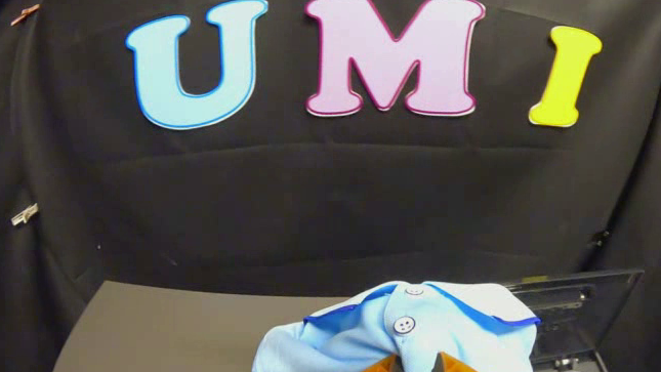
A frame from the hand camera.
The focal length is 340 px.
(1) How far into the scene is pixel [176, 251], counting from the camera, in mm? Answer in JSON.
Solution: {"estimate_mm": 890}
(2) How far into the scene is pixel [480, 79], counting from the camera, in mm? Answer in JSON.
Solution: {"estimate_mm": 659}
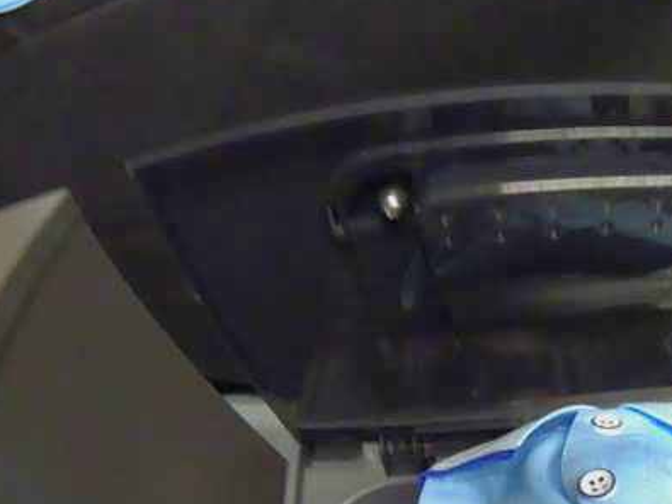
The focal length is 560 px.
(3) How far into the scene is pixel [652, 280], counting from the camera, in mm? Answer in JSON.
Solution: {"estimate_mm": 212}
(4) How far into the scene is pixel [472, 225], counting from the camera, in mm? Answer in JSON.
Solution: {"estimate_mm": 211}
